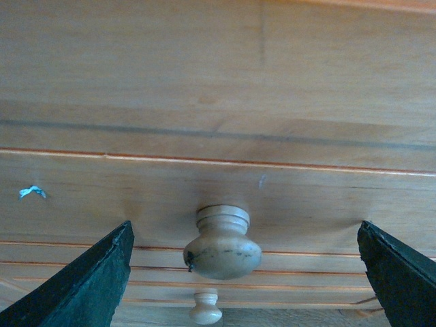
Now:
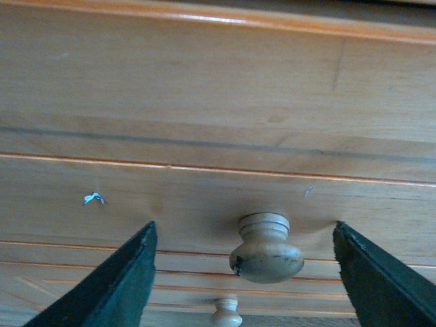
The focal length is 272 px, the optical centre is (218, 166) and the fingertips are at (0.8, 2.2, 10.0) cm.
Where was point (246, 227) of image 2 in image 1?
[202, 220]
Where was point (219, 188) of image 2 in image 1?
[163, 178]
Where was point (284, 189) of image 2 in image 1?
[235, 178]
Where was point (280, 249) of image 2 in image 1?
[232, 243]
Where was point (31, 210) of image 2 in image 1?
out of view
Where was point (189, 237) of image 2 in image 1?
[150, 231]
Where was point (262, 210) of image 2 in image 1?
[218, 202]
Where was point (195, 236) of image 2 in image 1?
[155, 230]
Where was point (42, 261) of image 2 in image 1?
[5, 259]
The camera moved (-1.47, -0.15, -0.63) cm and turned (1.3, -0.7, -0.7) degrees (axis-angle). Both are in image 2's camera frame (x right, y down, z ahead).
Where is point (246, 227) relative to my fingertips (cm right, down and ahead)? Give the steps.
In image 1: (202, 220)
Lens distortion: small
Corrected for the turn = (202, 220) rotated by (-1.3, 0.7, 0.7) degrees = (205, 226)
Parallax in x = 205 − 246 = -41 px
Pixels from centre = 205 − 218 = -13 px
Depth = (focal length × move right − pixels from centre × move ahead) / parallax = (272 × (-1.47) − (-13) × (-0.63)) / (-41) = (-399.84 − 8.19) / (-41) = -408.03 / (-41) = 10.0 cm
Right of the camera = (x − centre x) × depth / focal length = (246 − 218) × 10.0 / 272 = 1.0 cm
Down from the camera = (y − centre y) × depth / focal length = (227 − 166) × 10.0 / 272 = 2.2 cm
Offset = (right, down, depth) − fingertips = (1.0, 2.2, 10.0) − (0.8, 2.2, 10.0) = (0.2, 0.0, 0.0) cm
Is that point where the fingertips would close? yes
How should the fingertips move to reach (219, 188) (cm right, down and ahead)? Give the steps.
In image 1: (163, 178)
Lens distortion: small
Corrected for the turn = (163, 178) rotated by (-1.3, 0.7, 0.7) degrees = (166, 184)
Parallax in x = 166 − 219 = -53 px
Pixels from centre = 166 − 218 = -52 px
Depth = (focal length × move right − pixels from centre × move ahead) / parallax = (272 × (-1.47) − (-52) × (-0.63)) / (-53) = (-399.84 − 32.76) / (-53) = -432.6 / (-53) = 8.2 cm
Right of the camera = (x − centre x) × depth / focal length = (219 − 218) × 8.2 / 272 = 0.0 cm
Down from the camera = (y − centre y) × depth / focal length = (188 − 166) × 8.2 / 272 = 0.7 cm
Offset = (right, down, depth) − fingertips = (0.0, 0.7, 8.2) − (0.8, 2.2, 10.0) = (-0.8, -1.5, -1.8) cm
Is that point where the fingertips would close? no
